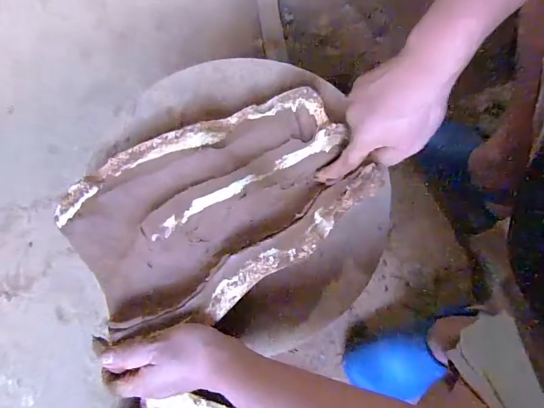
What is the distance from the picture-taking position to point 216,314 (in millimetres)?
386

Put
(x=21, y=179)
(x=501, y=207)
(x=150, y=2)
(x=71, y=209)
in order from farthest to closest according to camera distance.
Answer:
(x=150, y=2)
(x=21, y=179)
(x=501, y=207)
(x=71, y=209)

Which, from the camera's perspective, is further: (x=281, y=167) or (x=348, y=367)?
(x=348, y=367)

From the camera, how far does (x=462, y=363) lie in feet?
1.194

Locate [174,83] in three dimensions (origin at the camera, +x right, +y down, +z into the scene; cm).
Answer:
(-14.3, -17.6, 54.0)

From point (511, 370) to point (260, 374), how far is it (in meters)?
0.230

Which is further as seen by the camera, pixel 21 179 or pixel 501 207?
pixel 21 179

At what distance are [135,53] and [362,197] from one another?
80.1cm

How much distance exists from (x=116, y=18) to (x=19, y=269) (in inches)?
26.03

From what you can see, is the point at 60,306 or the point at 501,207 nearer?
the point at 501,207

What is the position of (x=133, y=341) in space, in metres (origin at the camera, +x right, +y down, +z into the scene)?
(-0.142, 0.142, 0.379)

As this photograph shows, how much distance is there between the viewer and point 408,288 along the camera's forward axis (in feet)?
2.266

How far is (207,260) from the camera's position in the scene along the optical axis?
43.1 cm

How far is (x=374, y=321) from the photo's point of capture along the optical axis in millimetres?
682

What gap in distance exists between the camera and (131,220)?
1.417 feet

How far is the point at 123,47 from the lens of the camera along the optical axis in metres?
0.957

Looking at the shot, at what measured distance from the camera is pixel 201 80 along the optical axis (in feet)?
1.780

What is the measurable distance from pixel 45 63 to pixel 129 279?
0.778 m

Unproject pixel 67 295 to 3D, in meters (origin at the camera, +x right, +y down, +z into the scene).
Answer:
(-0.422, 0.189, 0.760)

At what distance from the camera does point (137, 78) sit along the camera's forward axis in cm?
95.4

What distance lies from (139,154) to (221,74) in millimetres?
186

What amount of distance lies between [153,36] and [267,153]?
2.305 feet

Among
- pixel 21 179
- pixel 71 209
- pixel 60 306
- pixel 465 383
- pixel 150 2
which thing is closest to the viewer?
pixel 465 383
